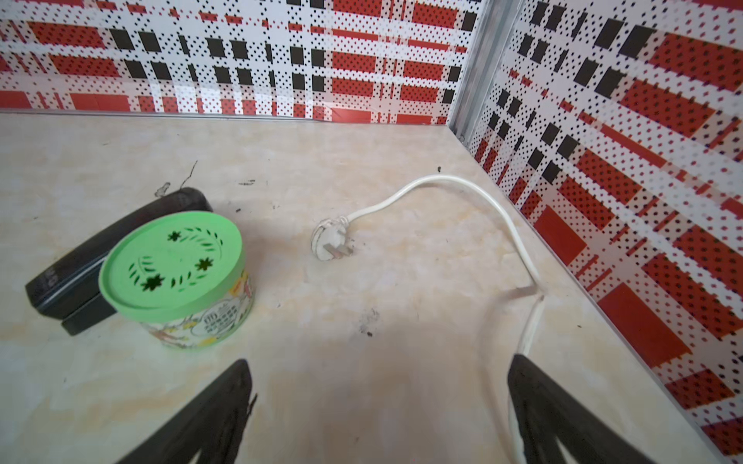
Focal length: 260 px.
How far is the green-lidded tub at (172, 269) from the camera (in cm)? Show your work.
Real span ≈ 7.8 cm
Edges: (160, 217), (188, 349)
Apparent span = √((188 - 160)² + (349 - 217)²) = 135 px
Distance = focal length · real span / apparent span = 260 · 7.8 / 135 = 15.0 cm
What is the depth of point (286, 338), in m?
0.175
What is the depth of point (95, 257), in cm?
15.3
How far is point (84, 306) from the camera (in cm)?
15.6
